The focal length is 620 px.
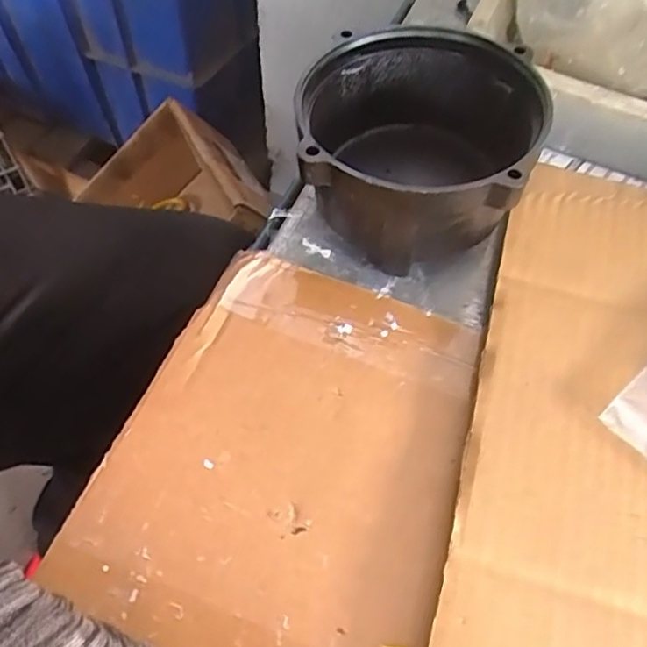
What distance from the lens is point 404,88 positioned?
1.269 ft

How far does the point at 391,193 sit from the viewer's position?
29.5 centimetres

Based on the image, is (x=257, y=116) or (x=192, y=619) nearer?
(x=192, y=619)

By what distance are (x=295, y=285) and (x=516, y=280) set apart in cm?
12.1

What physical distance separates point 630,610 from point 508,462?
74 mm

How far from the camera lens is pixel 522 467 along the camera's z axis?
284 mm

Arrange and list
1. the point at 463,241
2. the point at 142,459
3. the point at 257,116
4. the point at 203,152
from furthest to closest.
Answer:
the point at 257,116 > the point at 203,152 > the point at 463,241 > the point at 142,459

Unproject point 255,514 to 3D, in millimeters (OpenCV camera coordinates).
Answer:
(-30, 85, 276)

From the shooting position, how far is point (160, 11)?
727 mm

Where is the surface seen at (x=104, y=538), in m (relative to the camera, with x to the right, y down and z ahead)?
(-0.094, 0.093, 0.266)

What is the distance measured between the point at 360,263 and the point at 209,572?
0.615 ft

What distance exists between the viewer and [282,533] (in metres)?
0.272

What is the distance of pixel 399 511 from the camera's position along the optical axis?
0.275 metres

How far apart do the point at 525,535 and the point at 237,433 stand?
0.449 feet

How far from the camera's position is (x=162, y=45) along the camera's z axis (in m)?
0.764

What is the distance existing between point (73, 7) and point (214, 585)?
753 mm

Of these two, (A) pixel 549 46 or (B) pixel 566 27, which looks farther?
(A) pixel 549 46

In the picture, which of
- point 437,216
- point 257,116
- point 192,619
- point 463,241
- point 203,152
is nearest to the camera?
point 192,619

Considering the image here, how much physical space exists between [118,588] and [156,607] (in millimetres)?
18

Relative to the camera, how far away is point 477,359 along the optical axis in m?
0.312

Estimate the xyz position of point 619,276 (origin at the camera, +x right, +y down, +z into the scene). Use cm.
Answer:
(16.4, -2.6, 34.2)

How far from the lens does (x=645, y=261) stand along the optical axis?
0.346 m

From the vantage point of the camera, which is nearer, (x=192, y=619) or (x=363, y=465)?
(x=192, y=619)
